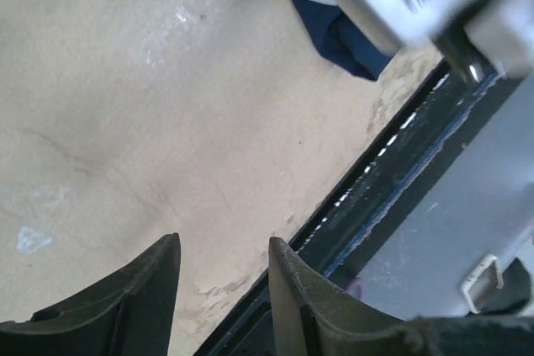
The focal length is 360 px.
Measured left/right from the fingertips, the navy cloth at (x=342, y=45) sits 7 cm to the right.
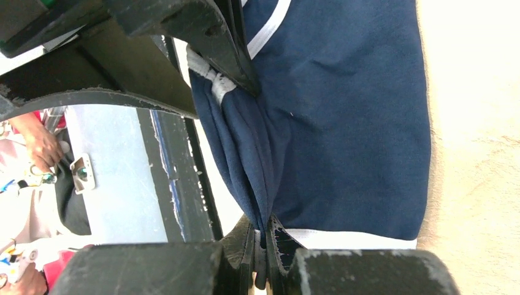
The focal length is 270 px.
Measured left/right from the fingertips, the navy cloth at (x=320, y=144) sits 4 cm to the right.
